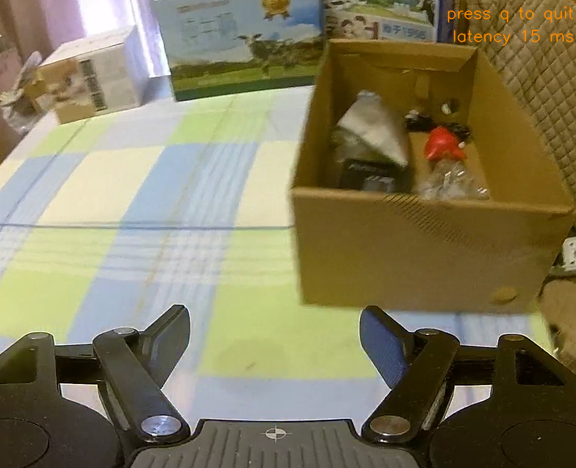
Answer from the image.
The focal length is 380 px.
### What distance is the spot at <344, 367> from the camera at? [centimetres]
Its depth is about 30.2 centimetres.

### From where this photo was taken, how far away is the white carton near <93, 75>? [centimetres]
60.3 centimetres, roughly.

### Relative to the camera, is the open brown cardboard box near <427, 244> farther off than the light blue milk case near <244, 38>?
No.

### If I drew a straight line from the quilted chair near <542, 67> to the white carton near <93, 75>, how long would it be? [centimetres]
Somewhere around 86.9 centimetres.

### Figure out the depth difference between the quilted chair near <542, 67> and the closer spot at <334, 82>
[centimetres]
Around 8.7 centimetres, I think.

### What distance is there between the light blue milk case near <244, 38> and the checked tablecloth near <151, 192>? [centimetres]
Somewhere around 30.8 centimetres.

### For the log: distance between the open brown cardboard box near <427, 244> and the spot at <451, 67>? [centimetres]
Around 33.2 centimetres, point to point.

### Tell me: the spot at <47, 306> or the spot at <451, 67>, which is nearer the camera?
The spot at <47, 306>, I think.

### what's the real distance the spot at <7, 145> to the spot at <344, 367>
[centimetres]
approx 137.1 centimetres

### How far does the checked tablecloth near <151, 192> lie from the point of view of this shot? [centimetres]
Approximately 48.7 centimetres.

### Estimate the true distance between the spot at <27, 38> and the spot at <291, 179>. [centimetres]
It comes to 189.1 centimetres.

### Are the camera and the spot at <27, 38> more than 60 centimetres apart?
Yes.

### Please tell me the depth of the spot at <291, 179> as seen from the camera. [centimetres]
Roughly 27.3 centimetres.

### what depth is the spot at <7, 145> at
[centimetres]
I'd estimate 110.0 centimetres.

